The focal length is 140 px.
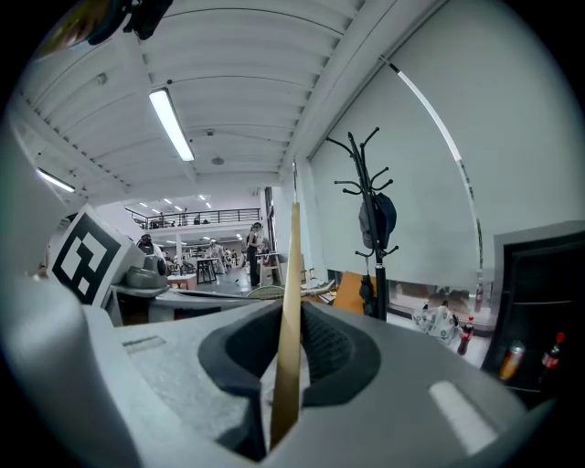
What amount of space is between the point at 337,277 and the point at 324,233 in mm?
732

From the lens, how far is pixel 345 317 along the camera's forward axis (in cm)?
7.8

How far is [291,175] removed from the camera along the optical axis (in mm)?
2615

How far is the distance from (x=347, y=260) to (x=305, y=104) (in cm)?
207.9

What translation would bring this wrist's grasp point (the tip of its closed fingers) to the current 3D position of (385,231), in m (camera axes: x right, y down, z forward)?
(0.437, -0.060, 0.472)

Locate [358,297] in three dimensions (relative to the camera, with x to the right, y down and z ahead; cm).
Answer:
(49.8, 49.3, 94.4)

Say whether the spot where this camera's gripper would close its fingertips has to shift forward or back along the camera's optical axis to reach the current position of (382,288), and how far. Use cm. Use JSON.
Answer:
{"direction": "forward", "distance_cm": 49.0}

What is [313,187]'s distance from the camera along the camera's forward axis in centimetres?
217.0

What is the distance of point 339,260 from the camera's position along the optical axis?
1.66m

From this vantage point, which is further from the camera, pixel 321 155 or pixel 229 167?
pixel 229 167

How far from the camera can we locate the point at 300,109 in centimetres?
153.1

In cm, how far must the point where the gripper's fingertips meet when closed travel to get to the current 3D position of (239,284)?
388.2

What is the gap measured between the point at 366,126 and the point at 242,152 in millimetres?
2089

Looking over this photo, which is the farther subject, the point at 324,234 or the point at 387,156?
the point at 324,234

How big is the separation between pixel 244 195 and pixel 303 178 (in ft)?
7.65

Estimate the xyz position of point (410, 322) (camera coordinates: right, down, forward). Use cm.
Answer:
(96.5, 73.4, 81.3)

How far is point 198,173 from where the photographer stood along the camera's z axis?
2.53 m

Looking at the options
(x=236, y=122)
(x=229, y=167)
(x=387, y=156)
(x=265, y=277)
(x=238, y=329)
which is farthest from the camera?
(x=265, y=277)

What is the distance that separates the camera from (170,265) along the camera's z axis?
3615 mm

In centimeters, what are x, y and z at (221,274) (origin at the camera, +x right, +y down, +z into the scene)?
(-230.4, 133.5, 404.8)

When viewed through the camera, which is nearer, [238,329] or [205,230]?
[238,329]

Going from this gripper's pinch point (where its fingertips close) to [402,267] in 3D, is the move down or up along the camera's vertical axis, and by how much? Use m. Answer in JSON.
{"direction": "down", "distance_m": 0.207}

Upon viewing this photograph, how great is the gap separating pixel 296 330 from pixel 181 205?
488.6 cm

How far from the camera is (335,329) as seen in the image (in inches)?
2.59

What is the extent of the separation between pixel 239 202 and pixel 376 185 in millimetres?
3603

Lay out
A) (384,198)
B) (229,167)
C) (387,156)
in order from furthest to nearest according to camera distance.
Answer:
(229,167), (387,156), (384,198)

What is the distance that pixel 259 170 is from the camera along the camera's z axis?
292.5 cm
